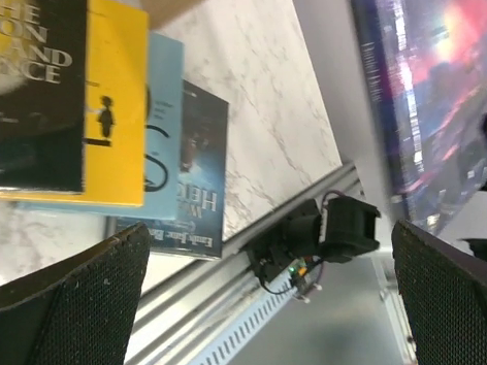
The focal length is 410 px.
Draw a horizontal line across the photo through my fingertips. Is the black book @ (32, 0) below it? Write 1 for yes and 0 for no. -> 0
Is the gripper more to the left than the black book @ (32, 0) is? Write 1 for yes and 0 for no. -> 0
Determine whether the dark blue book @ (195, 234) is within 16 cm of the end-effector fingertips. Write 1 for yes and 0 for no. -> 0
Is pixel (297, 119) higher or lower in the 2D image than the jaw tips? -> Higher
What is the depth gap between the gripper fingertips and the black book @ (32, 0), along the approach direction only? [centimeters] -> Approximately 26.5 cm
